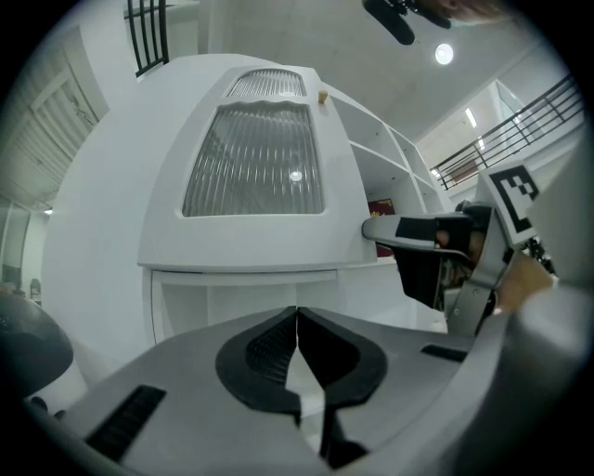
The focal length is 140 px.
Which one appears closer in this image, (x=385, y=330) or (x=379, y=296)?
(x=385, y=330)

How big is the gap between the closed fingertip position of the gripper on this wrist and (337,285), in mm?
129

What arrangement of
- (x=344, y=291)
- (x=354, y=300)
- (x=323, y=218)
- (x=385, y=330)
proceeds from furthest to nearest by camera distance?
(x=354, y=300)
(x=344, y=291)
(x=323, y=218)
(x=385, y=330)

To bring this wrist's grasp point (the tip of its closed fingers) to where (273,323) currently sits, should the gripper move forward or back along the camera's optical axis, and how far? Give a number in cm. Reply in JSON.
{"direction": "back", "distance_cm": 3.2}

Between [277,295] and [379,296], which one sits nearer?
[277,295]

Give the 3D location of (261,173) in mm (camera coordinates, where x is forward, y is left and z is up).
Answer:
(170, 45, 83)

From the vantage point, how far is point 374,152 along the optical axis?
0.36 meters

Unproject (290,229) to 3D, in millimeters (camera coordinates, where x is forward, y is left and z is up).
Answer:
(148, 6, 9)

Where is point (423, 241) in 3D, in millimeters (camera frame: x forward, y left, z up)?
(96, -110, -3)

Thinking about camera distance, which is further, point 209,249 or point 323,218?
point 323,218

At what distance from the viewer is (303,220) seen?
153 mm

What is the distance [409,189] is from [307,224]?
0.53 metres

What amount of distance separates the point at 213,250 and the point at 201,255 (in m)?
0.01

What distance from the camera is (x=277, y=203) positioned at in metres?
0.16

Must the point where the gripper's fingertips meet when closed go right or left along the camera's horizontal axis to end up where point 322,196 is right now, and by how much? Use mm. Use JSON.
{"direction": "right", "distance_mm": 25}

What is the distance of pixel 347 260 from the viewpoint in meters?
0.15

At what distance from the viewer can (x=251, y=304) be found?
0.38 meters

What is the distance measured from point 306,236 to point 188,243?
129 millimetres

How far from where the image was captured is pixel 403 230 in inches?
4.40

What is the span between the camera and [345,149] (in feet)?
0.63

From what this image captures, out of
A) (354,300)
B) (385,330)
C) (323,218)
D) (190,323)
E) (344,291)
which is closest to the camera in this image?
(385,330)

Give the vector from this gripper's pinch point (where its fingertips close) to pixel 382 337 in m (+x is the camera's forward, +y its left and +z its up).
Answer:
(-0.053, -0.037, 0.002)

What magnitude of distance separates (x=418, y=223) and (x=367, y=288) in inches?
20.25

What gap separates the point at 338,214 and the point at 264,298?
1.126ft

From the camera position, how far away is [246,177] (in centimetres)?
16.4

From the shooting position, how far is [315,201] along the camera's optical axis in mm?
169

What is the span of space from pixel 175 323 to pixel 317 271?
17.45 inches
